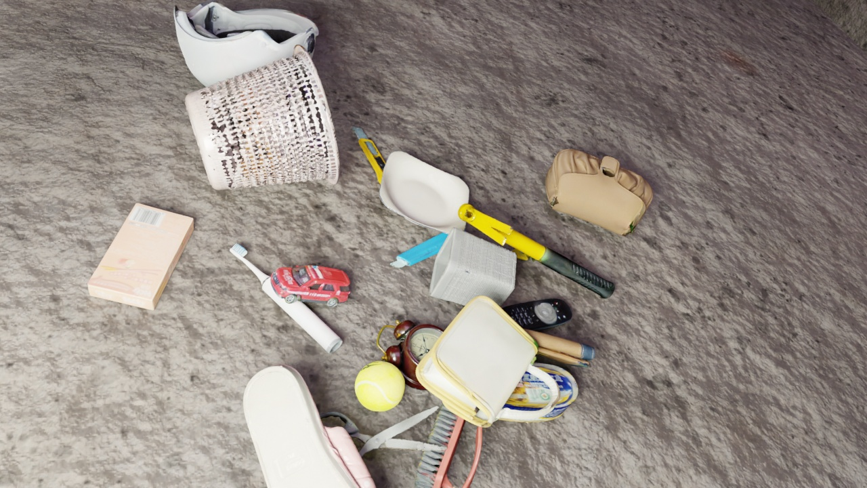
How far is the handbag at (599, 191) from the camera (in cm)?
120.1
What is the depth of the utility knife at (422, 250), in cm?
103.5
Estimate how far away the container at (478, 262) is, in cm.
98.1
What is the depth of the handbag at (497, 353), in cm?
82.9
